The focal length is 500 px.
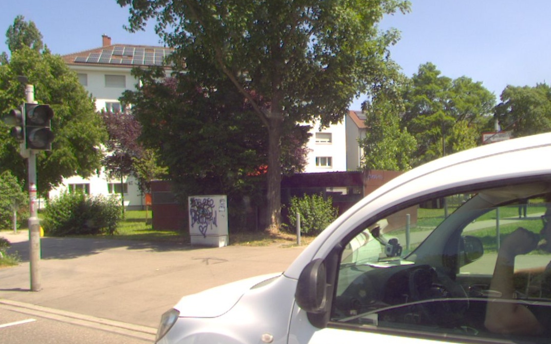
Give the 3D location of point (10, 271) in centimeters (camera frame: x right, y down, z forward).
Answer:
(-543, 199, 1085)

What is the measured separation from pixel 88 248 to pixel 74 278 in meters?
5.14

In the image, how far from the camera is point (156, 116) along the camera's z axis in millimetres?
16601

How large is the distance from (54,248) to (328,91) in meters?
9.23

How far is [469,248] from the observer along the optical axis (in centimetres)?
317

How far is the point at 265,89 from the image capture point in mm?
15729

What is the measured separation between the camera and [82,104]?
103ft

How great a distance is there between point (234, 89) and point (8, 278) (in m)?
8.37

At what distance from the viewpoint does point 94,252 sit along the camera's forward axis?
13535 millimetres

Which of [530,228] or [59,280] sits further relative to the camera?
[59,280]

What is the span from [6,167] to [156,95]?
16.5 metres

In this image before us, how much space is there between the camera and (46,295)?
27.5 feet

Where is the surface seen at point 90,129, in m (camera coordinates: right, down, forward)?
(-10.59, -2.34, 30.43)

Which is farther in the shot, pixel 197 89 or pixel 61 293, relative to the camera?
pixel 197 89

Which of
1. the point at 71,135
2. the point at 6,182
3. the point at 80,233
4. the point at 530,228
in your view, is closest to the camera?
the point at 530,228

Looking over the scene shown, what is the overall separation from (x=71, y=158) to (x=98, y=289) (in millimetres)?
23053

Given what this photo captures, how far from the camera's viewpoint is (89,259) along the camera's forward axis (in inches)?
484

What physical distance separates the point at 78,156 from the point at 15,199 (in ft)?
13.8

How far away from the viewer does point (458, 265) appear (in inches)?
126

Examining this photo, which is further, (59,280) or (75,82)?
(75,82)

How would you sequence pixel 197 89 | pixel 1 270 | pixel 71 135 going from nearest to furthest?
pixel 1 270 < pixel 197 89 < pixel 71 135

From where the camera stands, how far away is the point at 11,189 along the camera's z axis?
27171 millimetres

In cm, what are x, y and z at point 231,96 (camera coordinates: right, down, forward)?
(-130, -221, 1568)
